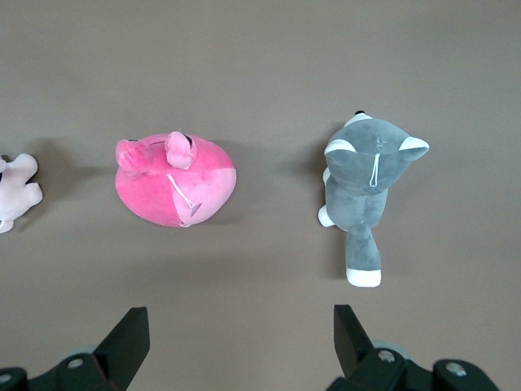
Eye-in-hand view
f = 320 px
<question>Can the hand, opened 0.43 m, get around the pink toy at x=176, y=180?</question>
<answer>Yes</answer>
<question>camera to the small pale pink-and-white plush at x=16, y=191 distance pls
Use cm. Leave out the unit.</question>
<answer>54.5</answer>
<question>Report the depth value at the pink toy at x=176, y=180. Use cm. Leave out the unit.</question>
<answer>43.1</answer>
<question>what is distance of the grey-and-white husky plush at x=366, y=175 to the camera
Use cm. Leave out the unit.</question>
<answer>43.6</answer>
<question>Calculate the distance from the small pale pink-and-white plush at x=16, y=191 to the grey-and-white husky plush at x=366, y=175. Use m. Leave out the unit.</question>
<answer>0.585</answer>
